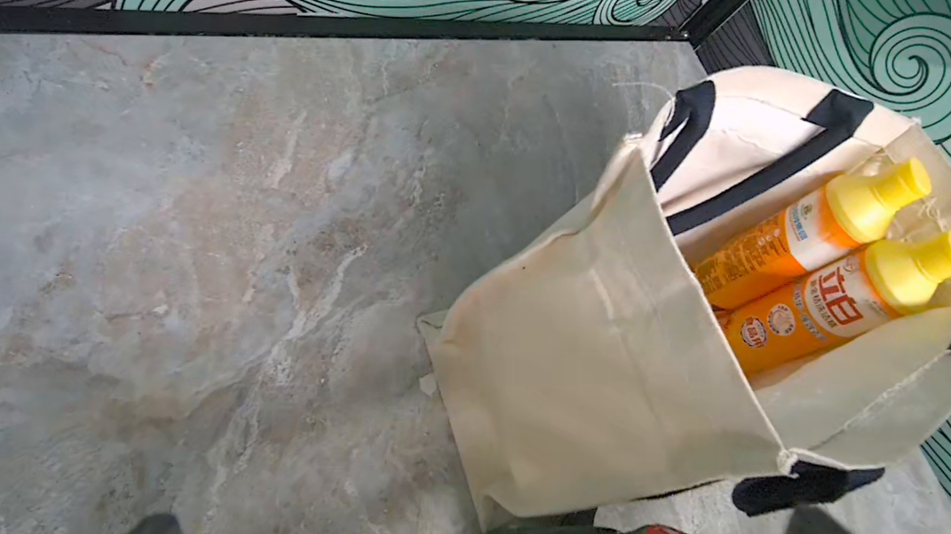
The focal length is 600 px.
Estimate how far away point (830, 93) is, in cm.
42.3
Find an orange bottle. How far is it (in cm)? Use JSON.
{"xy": [834, 218], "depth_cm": 47.2}
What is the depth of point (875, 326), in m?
0.45
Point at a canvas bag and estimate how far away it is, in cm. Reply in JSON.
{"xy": [603, 404], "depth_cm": 30.7}
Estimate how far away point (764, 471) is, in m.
0.24
